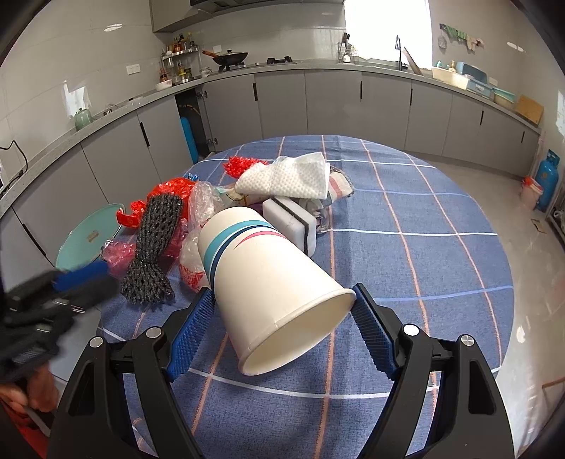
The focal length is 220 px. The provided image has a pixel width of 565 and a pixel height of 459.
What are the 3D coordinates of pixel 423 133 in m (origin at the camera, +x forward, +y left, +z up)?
(1.437, -1.242, 0.842)

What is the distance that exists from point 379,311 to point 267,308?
4.8 cm

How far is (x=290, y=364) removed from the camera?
5.86 inches

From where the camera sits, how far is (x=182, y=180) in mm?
263

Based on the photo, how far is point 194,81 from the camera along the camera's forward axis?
1.263 metres

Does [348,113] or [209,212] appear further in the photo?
[348,113]

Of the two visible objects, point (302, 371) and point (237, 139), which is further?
point (237, 139)

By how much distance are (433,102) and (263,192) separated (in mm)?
1910

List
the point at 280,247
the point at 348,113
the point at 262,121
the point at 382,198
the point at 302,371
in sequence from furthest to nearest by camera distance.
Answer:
the point at 262,121 > the point at 348,113 > the point at 382,198 > the point at 302,371 > the point at 280,247

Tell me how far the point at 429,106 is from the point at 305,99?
3.474ft

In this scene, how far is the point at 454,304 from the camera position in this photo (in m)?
0.157

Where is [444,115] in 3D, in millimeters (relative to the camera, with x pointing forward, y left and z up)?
(1260, -1402, 994)

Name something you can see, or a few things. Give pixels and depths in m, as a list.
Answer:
- paper cup [268, 290]: 0.083 m

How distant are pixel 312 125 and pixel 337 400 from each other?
5.869 feet

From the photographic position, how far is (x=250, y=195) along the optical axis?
0.266 metres

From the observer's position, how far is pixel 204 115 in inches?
63.41

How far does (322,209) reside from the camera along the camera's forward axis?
233mm

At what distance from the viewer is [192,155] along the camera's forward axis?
1.632m
